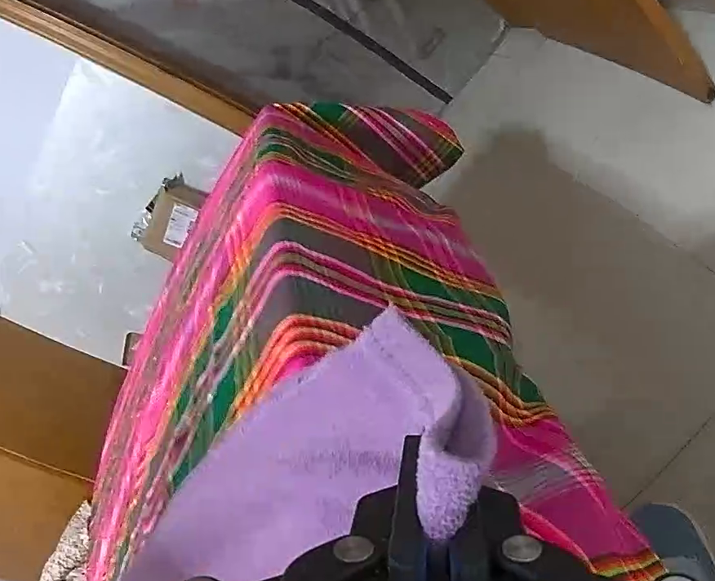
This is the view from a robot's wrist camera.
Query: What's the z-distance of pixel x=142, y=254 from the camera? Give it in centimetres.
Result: The depth is 156.3 centimetres.
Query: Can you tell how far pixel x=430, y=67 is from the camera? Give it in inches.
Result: 68.3 inches from the camera.
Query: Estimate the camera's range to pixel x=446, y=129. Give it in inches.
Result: I'd say 31.2 inches.
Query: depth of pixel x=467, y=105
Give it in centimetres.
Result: Close to 164.5 centimetres.
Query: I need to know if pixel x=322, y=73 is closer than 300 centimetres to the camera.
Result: yes
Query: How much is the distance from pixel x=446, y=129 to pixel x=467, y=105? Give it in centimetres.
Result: It's about 96.3 centimetres.
